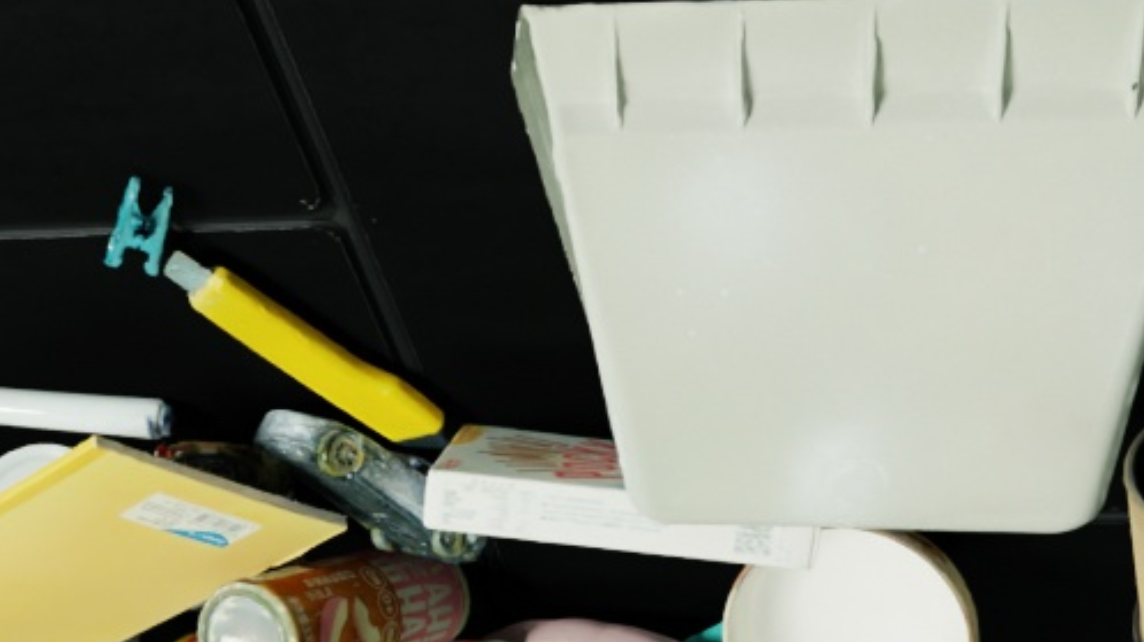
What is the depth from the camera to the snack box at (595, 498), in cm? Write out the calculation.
Opposite edges: (425, 488), (816, 530)
Actual size parallel to the image plane ~ 16.3 cm
Size in pixels = sqrt((816 - 425)**2 + (530 - 488)**2) = 393 px
Focal length ~ 2110 px
Distance from the camera = focal length * actual size / size in pixels = 2110 * 16.3 / 393 = 87.5 cm
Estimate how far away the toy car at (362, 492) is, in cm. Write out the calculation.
Opposite edges: (285, 409), (467, 563)
Actual size parallel to the image plane ~ 10.6 cm
Size in pixels = sqrt((467 - 285)**2 + (563 - 409)**2) = 238 px
Distance from the camera = focal length * actual size / size in pixels = 2110 * 10.6 / 238 = 94.0 cm
